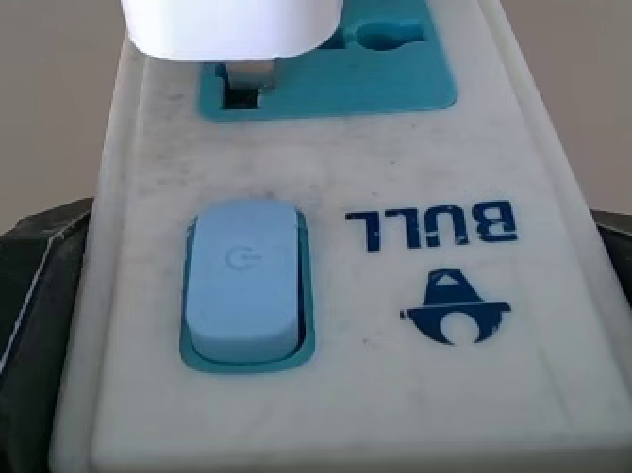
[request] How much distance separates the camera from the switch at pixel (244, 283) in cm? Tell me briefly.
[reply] Estimated at 7.5 cm.
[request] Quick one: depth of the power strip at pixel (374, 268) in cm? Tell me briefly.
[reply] 7.8 cm from the camera.
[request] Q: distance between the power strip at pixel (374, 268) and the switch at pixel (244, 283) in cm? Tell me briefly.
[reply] My estimate is 1.4 cm.
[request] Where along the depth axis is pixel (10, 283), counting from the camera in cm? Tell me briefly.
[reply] I'd estimate 7.1 cm.
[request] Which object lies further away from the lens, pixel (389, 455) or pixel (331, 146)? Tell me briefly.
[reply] Pixel (331, 146), by depth.
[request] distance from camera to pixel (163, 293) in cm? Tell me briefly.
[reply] 7.7 cm.
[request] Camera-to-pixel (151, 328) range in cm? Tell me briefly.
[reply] It's 7.4 cm away.
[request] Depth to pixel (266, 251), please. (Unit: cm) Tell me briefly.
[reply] Somewhere near 7.7 cm.
